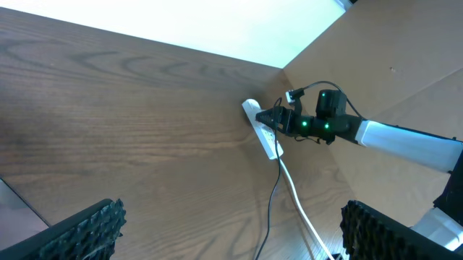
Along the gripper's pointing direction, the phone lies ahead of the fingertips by 0.148 metres.
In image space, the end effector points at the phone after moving down.
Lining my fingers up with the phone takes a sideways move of 0.274 metres to the left.
